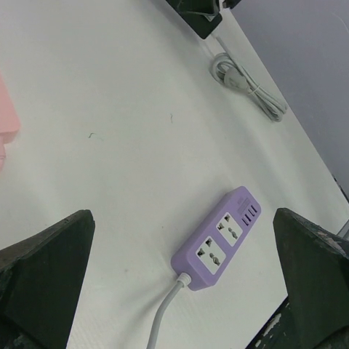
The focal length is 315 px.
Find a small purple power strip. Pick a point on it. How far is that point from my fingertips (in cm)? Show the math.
Where the fingertips would meet: pixel (183, 215), depth: about 14.9 cm
Small purple power strip: pixel (217, 240), depth: about 37.4 cm
Forward = object depth - fingertip depth = 37.4 - 14.9 = 22.5 cm
Right of the fingertips: about 3.8 cm
Down from the fingertips: about 5.8 cm
Total distance = sqrt(forward^2 + right^2 + down^2) = sqrt(22.5^2 + 3.8^2 + 5.8^2) = 23.5 cm
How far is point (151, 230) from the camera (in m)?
0.36
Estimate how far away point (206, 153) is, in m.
0.47
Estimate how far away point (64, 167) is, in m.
0.33
